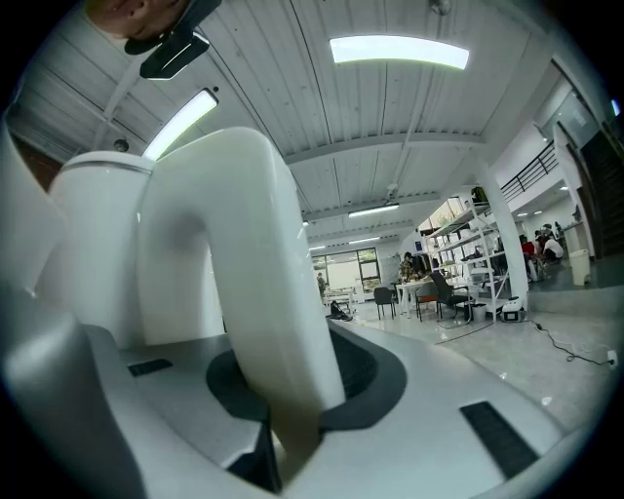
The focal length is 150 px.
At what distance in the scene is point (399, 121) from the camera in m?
1.421

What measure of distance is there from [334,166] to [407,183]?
1.777 metres

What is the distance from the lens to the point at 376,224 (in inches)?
189.84

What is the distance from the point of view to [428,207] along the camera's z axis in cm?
370.1

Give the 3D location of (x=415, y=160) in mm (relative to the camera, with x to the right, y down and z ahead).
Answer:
(1892, -1553, 2083)

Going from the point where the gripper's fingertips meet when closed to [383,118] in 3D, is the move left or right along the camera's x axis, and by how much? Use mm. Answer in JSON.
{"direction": "right", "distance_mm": 944}

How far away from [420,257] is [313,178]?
5840mm

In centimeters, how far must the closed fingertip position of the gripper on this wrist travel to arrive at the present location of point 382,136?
241.7

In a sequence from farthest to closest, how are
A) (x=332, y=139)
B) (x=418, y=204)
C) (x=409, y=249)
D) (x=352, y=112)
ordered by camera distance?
(x=409, y=249), (x=418, y=204), (x=332, y=139), (x=352, y=112)

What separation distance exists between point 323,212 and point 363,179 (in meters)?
1.369

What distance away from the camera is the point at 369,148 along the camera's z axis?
169.6 cm

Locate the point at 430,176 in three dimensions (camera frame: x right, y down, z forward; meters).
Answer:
(2.601, -1.514, 2.487)

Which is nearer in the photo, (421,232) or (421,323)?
(421,323)

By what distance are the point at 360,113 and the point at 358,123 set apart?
14.1cm

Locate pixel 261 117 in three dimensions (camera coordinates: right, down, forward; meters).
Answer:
(-0.577, -1.532, 1.361)

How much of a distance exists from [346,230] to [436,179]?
3.127 metres

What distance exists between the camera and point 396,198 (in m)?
3.342

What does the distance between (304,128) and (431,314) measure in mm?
4239

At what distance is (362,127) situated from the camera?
1.568 m

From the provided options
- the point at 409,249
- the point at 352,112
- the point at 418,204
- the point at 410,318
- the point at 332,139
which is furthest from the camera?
the point at 409,249

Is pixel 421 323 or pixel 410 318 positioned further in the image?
pixel 410 318

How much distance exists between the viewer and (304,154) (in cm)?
189.3

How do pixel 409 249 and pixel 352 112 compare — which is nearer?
pixel 352 112

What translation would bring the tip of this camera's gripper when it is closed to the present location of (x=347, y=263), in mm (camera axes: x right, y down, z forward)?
(1404, 591, 5310)

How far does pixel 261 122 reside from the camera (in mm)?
1422

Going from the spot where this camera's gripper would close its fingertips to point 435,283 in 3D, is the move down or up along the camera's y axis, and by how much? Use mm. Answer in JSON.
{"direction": "down", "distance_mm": 627}

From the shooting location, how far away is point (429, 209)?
3816 millimetres
